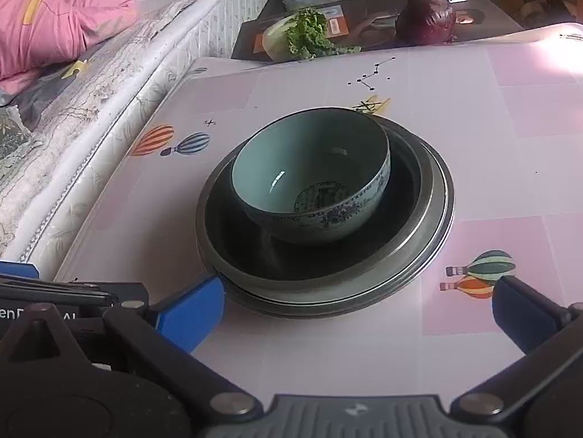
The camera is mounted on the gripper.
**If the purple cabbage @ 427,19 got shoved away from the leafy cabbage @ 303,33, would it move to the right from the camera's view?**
Yes.

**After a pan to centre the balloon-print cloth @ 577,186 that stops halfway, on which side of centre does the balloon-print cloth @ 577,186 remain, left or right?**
Right.

